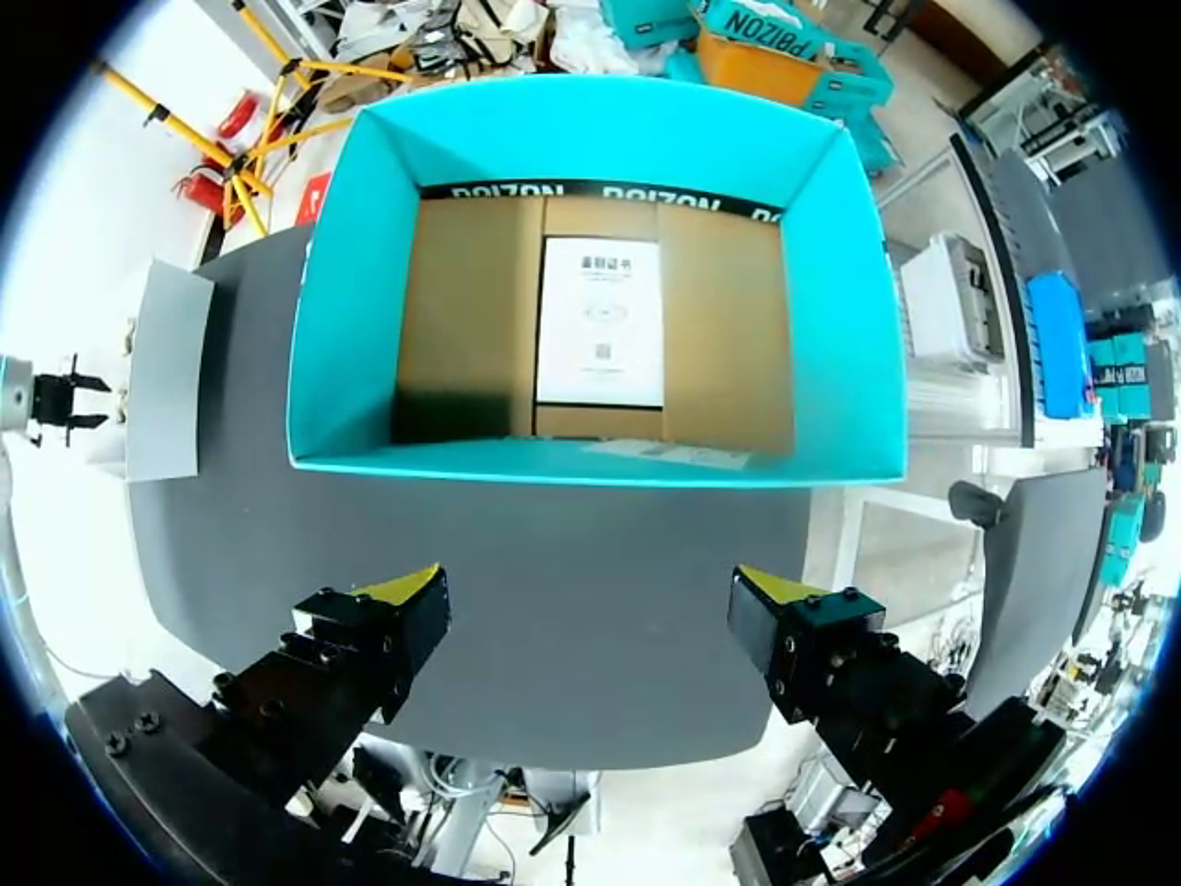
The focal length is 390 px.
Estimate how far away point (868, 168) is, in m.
0.340
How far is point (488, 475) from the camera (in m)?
0.191
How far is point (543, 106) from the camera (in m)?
0.220
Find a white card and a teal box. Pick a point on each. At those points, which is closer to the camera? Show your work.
White card: at (600, 349), depth ~ 34.6 cm
Teal box: at (419, 146), depth ~ 25.2 cm
Comparison: 25.2 < 34.6
Closer to the camera: teal box
